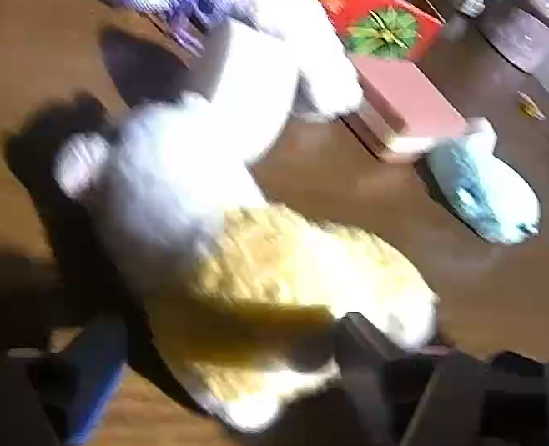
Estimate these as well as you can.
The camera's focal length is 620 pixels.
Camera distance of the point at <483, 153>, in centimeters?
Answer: 41.7
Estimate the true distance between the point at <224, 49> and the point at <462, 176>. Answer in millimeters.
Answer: 202
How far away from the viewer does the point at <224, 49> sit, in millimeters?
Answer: 265
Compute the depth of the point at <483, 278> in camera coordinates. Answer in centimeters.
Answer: 37.1
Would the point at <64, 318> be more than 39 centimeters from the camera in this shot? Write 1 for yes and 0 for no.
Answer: 0
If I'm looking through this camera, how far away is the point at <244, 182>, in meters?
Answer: 0.203
